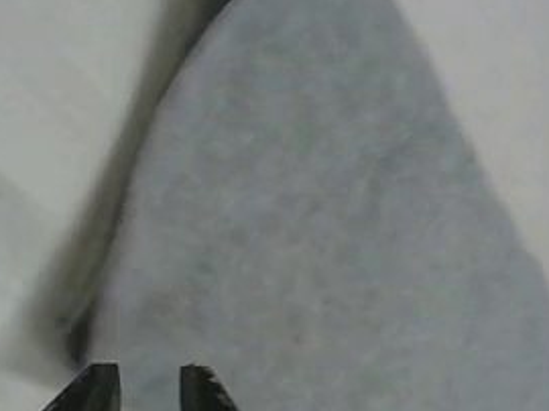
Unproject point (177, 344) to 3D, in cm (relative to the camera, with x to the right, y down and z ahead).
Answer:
(-2.5, 3.7, 20.5)

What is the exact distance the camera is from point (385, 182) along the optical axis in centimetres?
27.9

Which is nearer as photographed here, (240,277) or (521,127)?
(240,277)

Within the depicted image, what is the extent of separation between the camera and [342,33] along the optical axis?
0.818 ft

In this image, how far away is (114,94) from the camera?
185mm

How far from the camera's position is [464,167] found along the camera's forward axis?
33.2 centimetres

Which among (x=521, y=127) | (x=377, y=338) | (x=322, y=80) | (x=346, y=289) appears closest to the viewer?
(x=322, y=80)

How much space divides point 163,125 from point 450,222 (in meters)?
0.166

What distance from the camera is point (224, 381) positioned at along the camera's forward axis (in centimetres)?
22.1

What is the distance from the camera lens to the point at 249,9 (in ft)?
0.701

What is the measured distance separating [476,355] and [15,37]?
11.07 inches

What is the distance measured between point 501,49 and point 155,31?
0.232 metres

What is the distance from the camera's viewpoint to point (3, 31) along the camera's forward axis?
0.158 metres

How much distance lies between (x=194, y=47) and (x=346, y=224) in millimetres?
88

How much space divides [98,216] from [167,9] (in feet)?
0.179

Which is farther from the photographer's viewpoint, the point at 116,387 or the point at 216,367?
the point at 216,367

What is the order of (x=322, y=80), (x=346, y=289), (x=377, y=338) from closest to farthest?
(x=322, y=80), (x=346, y=289), (x=377, y=338)

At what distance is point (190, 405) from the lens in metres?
0.116

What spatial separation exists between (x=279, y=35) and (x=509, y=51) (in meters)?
0.201

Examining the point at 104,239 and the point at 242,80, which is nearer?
the point at 104,239

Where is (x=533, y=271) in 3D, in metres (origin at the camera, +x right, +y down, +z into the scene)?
(0.138, 0.037, 0.445)

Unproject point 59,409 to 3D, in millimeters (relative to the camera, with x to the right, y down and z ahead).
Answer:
(-31, 30, 111)

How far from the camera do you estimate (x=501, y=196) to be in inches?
15.80
